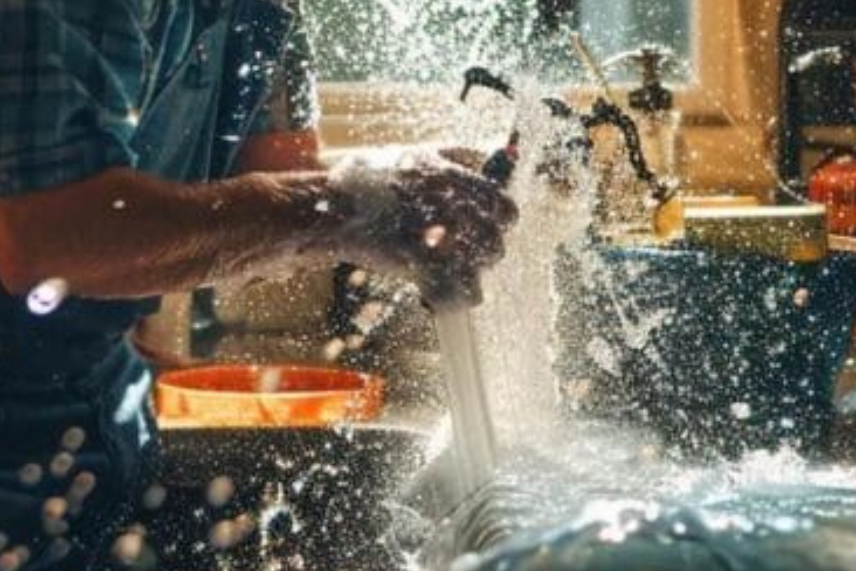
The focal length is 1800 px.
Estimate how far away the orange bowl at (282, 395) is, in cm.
191.3
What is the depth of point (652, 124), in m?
2.22
